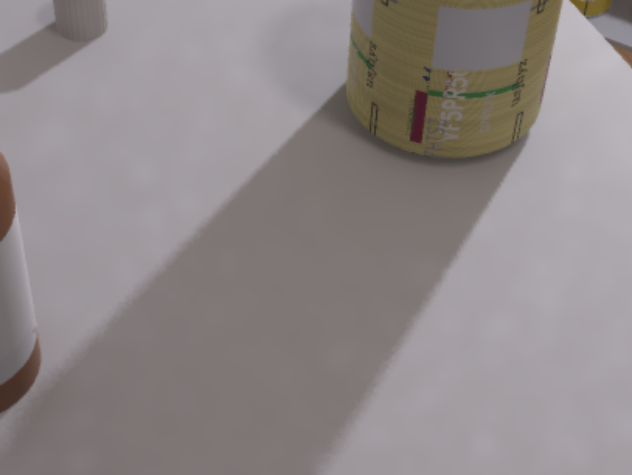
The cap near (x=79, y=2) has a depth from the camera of 62.8cm.
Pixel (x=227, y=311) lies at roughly 53.1cm from the camera.
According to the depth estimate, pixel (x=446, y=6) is 53.4cm from the camera.
